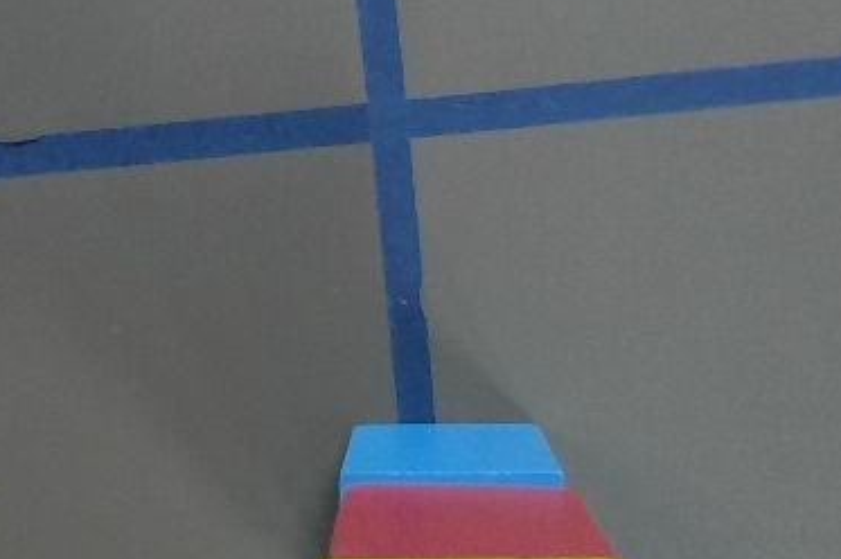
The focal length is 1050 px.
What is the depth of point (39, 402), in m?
0.275
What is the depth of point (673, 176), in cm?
26.8
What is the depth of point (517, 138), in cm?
26.9
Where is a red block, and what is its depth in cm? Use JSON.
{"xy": [388, 521], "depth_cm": 19.6}
